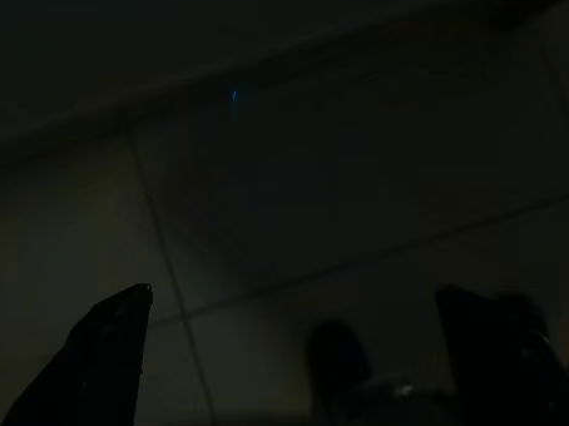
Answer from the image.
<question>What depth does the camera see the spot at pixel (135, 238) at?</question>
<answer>I'd estimate 0.645 meters.</answer>
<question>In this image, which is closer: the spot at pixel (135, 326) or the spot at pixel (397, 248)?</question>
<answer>The spot at pixel (135, 326) is in front.</answer>
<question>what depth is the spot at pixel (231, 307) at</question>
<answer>It's 0.628 meters away.</answer>
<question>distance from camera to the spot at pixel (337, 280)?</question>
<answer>It's roughly 0.636 meters from the lens.</answer>
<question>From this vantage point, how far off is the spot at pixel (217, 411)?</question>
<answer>The depth is 0.613 meters.</answer>
